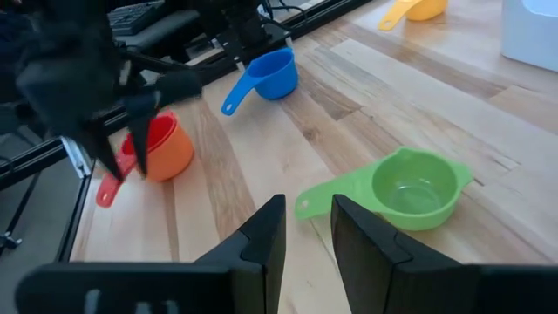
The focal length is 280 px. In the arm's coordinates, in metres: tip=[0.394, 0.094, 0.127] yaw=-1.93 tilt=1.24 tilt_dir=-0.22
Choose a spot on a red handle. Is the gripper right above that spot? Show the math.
Red handle: at (108, 191)
Where the gripper would land: below the image
Offset right in the image: about -0.263 m
Offset up in the image: about 0.153 m
Image right, in the arm's axes = (cos(yaw), sin(yaw)) = (cos(-1.93), sin(-1.93)) = (-0.352, -0.936)
Image up, in the arm's axes = (-sin(yaw), cos(yaw)) = (0.936, -0.352)
Move = offset right * image right + offset up * image up = -0.263 * (-0.352, -0.936) + 0.153 * (0.936, -0.352) = (0.236, 0.192) m
Goal = tip + move = (0.394, 0.094) + (0.236, 0.192) = (0.630, 0.286) m
Distance to move = sqrt(0.236^2 + 0.192^2) = 0.304 m
Lined up (within 0.02 m)? 0.304 >= 0.02, so no
